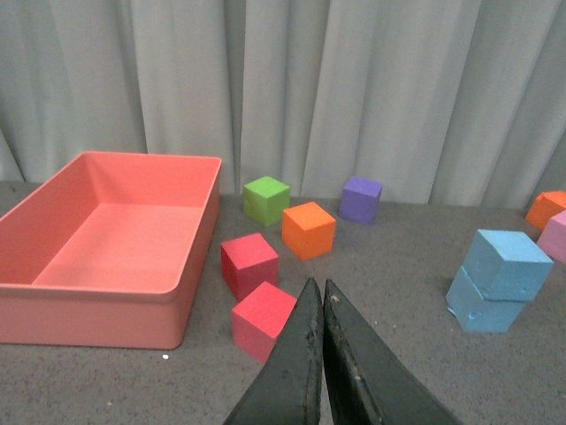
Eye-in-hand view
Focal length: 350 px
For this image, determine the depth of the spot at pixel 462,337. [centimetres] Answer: around 44.1 cm
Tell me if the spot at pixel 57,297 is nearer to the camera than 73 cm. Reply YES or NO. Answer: YES
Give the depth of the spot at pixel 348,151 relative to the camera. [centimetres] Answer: around 67.5 cm
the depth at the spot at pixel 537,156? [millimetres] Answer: around 680 mm
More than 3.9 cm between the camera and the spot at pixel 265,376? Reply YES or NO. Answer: YES
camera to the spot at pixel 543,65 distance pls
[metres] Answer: around 0.609 m
